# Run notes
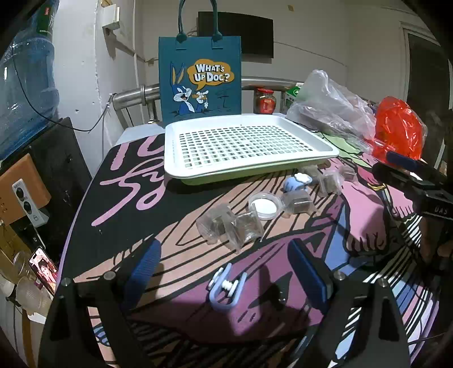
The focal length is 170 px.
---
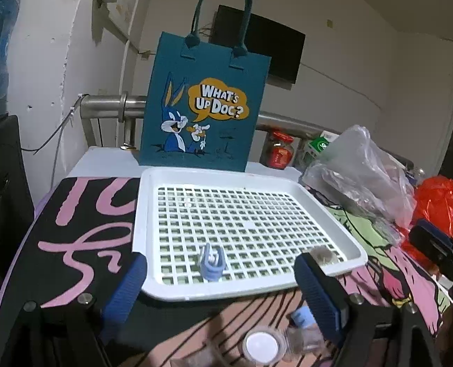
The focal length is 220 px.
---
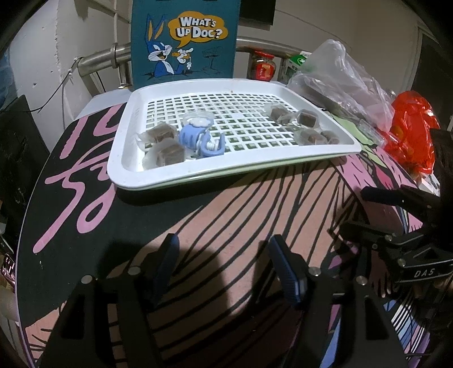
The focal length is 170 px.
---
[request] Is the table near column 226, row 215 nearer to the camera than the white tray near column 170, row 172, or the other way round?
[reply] the white tray
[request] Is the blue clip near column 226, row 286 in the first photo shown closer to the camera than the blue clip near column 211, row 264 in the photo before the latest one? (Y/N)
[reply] Y
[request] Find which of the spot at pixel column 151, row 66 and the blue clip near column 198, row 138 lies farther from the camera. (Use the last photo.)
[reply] the spot at pixel column 151, row 66
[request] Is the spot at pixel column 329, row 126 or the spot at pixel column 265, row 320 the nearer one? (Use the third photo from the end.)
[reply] the spot at pixel column 265, row 320
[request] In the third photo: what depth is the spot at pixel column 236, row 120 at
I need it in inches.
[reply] around 9.1 inches
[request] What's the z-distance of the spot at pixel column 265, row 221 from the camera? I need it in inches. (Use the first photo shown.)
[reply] around 7.9 inches
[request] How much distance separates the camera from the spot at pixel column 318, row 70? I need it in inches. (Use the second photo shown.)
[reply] around 65.7 inches
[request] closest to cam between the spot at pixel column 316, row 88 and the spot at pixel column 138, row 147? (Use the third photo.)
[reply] the spot at pixel column 138, row 147
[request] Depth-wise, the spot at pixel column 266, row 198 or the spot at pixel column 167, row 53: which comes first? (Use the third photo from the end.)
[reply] the spot at pixel column 266, row 198
